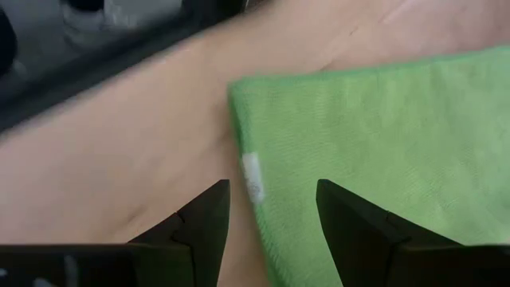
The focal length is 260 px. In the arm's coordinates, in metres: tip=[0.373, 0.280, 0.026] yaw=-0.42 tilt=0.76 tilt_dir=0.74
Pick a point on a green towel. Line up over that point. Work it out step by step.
Green towel: at (394, 130)
Going straight down, the gripper lands at: (258, 196)
Error right in the image ≈ 0.102 m
Error up in the image ≈ 0.050 m
Image right, in the arm's axes = (cos(yaw), sin(yaw)) = (cos(-0.42), sin(-0.42)) = (0.913, -0.408)
Image up, in the arm's axes = (-sin(yaw), cos(yaw)) = (0.408, 0.913)
Move = error right · image right + error up · image up = 0.102 · (0.913, -0.408) + 0.050 · (0.408, 0.913) = (0.114, 0.004) m
New position = tip + move = (0.373, 0.280) + (0.114, 0.004) = (0.487, 0.284) m
Distance to move = √(0.114² + 0.004²) = 0.114 m
Lined up before the move (within 0.02 m)? 0.114 ≥ 0.02, so no
